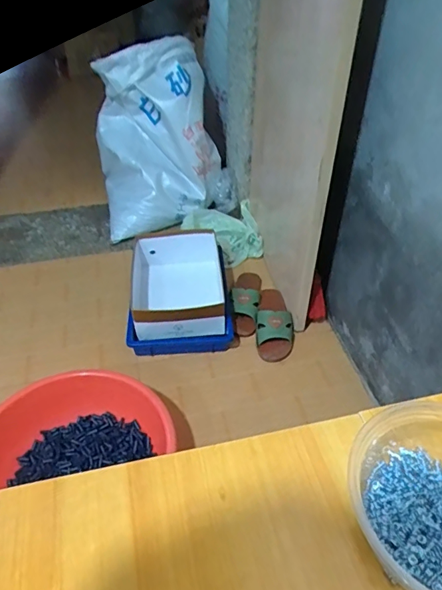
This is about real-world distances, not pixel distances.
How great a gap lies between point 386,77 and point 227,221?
68.4 cm

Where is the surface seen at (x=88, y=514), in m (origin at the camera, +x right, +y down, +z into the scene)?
(-0.096, 0.159, 0.330)

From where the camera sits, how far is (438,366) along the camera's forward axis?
29.16 inches

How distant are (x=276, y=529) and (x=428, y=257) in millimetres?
552

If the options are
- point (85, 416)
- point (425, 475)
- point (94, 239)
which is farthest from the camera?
point (94, 239)

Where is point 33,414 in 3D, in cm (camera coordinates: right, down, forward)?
(-35.9, 22.8, 87.1)

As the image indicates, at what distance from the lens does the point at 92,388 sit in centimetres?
89.8

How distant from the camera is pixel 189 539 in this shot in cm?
32.0

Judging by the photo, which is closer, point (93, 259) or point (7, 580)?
point (7, 580)

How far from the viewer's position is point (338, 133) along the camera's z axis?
0.773 meters

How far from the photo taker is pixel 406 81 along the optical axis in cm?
70.2

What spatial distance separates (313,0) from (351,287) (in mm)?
560

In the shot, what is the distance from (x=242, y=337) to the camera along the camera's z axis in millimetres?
1084

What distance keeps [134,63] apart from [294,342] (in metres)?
0.861

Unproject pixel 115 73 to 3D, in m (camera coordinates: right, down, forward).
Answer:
(-0.266, -0.561, 1.146)

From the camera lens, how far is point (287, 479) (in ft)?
1.156

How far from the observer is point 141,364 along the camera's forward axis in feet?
3.441

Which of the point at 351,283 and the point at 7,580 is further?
the point at 351,283

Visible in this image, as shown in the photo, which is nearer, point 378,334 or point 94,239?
point 378,334

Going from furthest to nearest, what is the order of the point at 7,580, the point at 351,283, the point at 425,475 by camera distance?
the point at 351,283 > the point at 425,475 > the point at 7,580

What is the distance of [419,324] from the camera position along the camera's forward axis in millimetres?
781

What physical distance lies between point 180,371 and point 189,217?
19.96 inches

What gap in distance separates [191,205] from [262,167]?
9.68 inches
